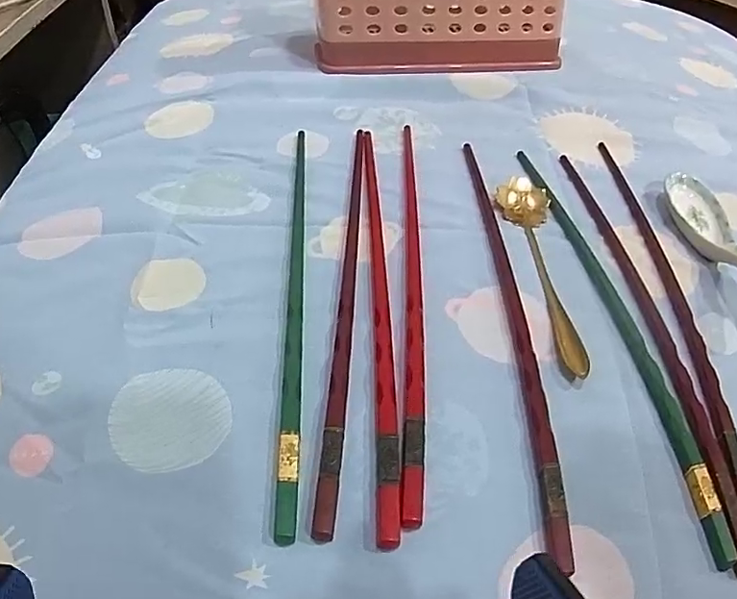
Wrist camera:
Q1. Who's closer to the camera, the point at (536,392) or the point at (54,144)?
A1. The point at (536,392) is closest.

Q2. Of the point at (227,306) and the point at (209,535), which has the smaller depth?
A2. I'd say the point at (209,535).

Q3. How far is the point at (594,466) from me, looking through this camera in millimeters?
A3. 197 mm or so.

Q4. Depth reading at the point at (539,411) in millimeters?
A4. Depth: 208 mm.

Q5. Estimate the camera's range to the point at (294,50). Use millimeters.
A5. I'd say 435 mm.

Q6. I'm wondering how far the point at (539,411) is from the point at (594,466). Use millimeters.
A6. 29 mm

